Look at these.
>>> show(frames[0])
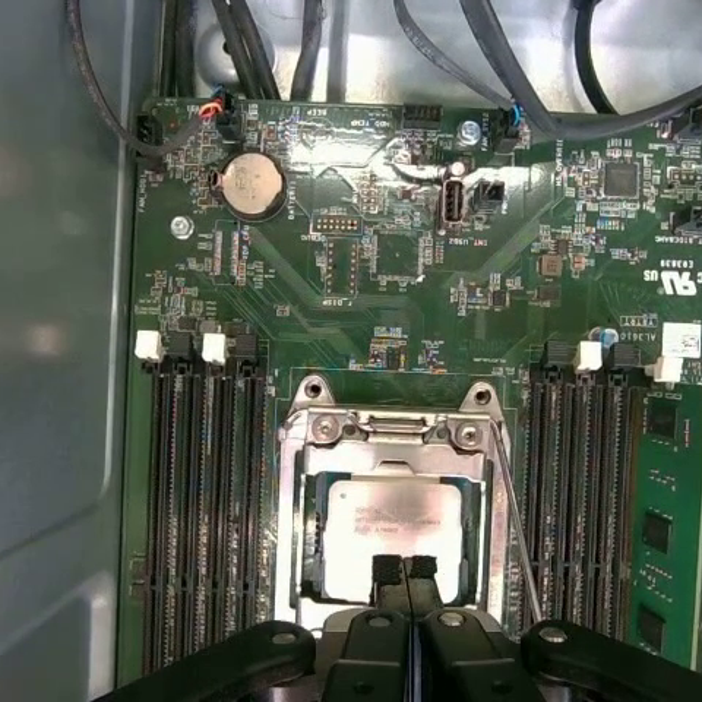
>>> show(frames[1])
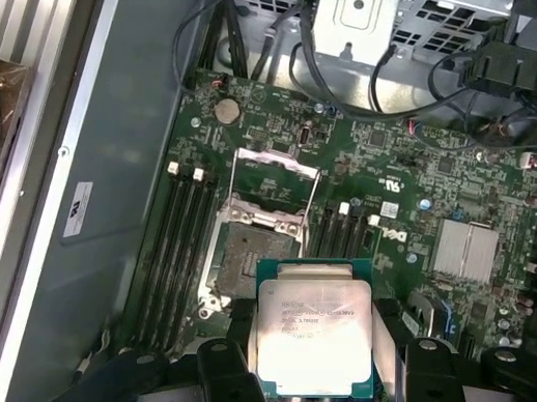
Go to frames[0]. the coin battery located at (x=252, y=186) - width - 0.9 inches
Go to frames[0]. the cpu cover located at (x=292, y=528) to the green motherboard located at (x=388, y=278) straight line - 3.5 inches
